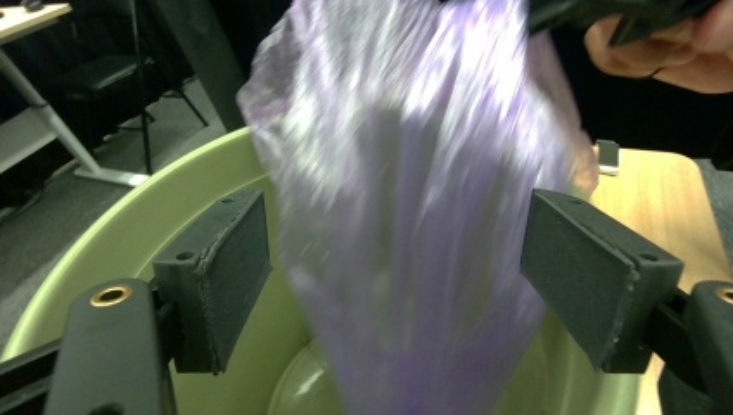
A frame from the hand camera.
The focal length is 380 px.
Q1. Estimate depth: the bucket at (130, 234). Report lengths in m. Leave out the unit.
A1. 0.181

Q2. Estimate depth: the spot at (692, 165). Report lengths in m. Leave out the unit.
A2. 0.409

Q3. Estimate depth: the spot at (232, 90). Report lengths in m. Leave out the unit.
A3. 1.438

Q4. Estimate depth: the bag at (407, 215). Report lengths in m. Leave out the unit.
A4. 0.113

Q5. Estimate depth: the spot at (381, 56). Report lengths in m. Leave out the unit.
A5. 0.135

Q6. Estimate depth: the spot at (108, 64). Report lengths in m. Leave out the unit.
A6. 1.699

